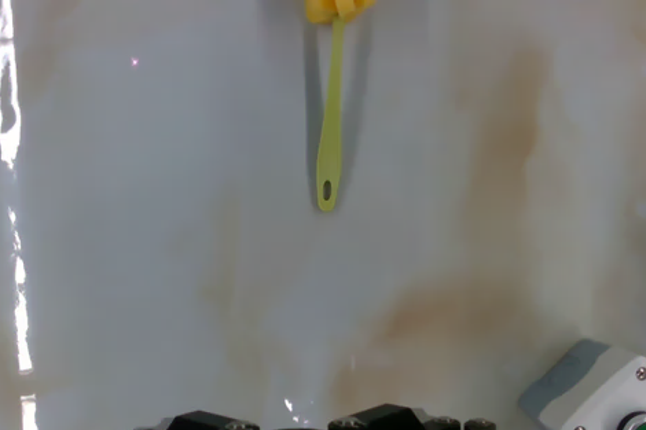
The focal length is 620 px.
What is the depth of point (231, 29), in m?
0.437
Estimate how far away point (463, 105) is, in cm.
44.2
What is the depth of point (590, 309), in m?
0.446
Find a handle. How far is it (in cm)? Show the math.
Pixel: (330, 135)
Edges: (328, 210), (331, 47)
Apparent size = √((331 - 328)² + (210 - 47)²) = 163 px
Actual size ≈ 11.5 cm
Depth = focal length × actual size / apparent size = 620 × 11.5 / 163 = 43.7 cm
